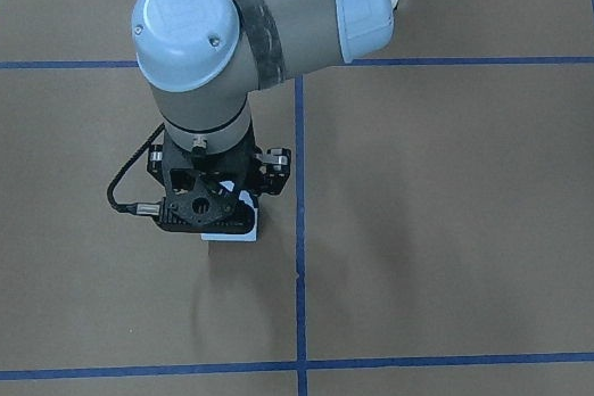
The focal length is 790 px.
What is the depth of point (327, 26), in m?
0.584
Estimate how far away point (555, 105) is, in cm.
99.1
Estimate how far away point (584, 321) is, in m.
0.874
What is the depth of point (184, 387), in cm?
81.7
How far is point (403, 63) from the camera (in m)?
1.007
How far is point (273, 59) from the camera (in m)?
0.585
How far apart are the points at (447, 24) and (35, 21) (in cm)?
53.1
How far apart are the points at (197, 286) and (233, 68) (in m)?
0.343
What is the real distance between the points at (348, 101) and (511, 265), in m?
0.288
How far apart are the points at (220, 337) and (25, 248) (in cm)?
24.5
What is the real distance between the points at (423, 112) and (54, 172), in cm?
44.8
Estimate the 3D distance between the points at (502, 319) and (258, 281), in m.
0.274
